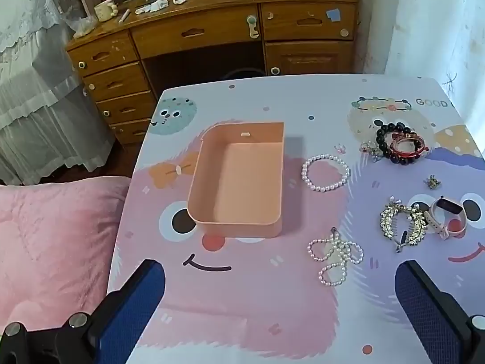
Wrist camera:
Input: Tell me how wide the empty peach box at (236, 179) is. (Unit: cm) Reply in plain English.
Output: The empty peach box at (236, 179) is approximately 13.5 cm in width.
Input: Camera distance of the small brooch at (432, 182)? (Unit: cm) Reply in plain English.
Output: The camera sees the small brooch at (432, 182) at a depth of 38.9 cm.
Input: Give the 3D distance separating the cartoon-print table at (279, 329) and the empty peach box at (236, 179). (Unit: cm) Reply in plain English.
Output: The segment joining the cartoon-print table at (279, 329) and the empty peach box at (236, 179) has a length of 23.0 cm.
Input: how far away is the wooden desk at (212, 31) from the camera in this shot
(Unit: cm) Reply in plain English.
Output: The wooden desk at (212, 31) has a depth from the camera of 84.1 cm.
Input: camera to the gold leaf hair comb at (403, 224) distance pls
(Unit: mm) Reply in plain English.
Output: The gold leaf hair comb at (403, 224) has a depth from the camera of 364 mm.
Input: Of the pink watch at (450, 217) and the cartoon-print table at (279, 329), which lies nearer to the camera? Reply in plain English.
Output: Out of the pink watch at (450, 217) and the cartoon-print table at (279, 329), closest to the camera is the cartoon-print table.
